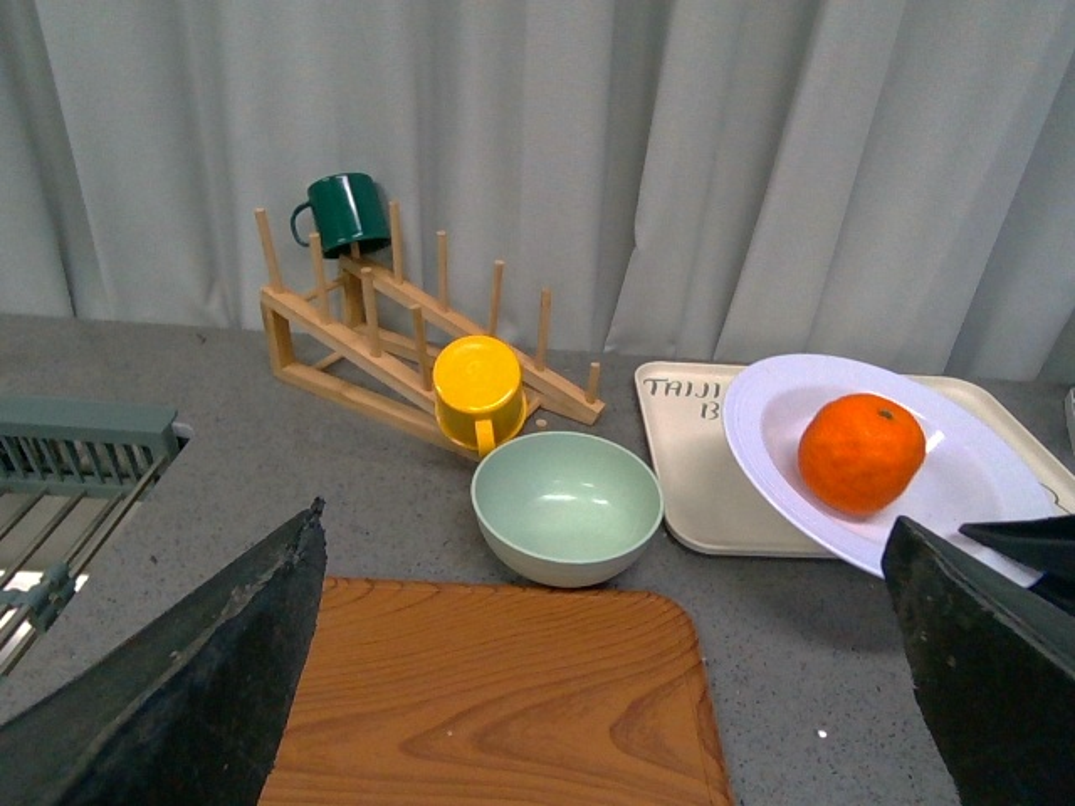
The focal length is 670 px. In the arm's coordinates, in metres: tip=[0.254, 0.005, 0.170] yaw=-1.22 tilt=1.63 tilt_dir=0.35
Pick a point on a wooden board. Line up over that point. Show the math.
Wooden board: pixel (504, 699)
Where the gripper would land: below the picture
Error right in the picture ≈ -0.021 m
Error up in the picture ≈ 0.191 m
Picture right, in the arm's axes = (cos(yaw), sin(yaw)) = (cos(-1.22), sin(-1.22)) = (0.344, -0.939)
Picture up, in the arm's axes = (-sin(yaw), cos(yaw)) = (0.939, 0.344)
Move = error right × picture right + error up × picture up = -0.021 × (0.344, -0.939) + 0.191 × (0.939, 0.344) = (0.172, 0.085) m
Goal = tip + move = (0.254, 0.005) + (0.172, 0.085) = (0.426, 0.090) m
Distance to move = √(0.172² + 0.085²) = 0.192 m
Lined up to begin with (within 0.02 m)? 0.192 ≥ 0.02, so no
